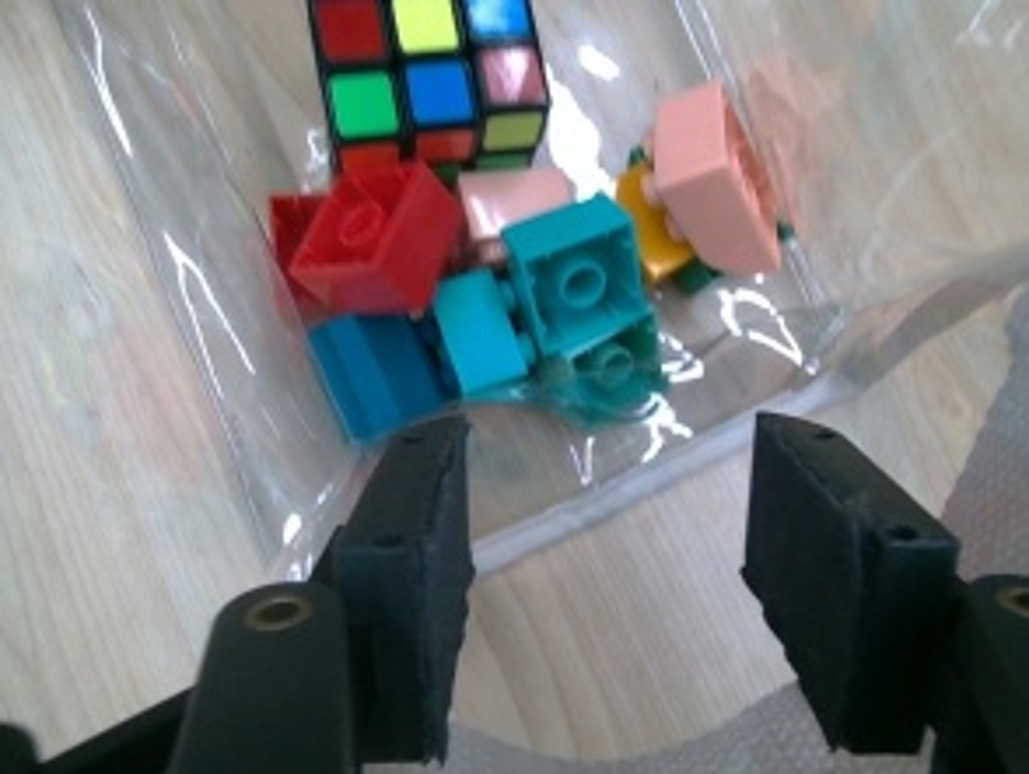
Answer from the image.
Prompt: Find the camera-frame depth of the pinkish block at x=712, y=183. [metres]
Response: 0.191 metres

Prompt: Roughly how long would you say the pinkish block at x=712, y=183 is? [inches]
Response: 2.1 inches

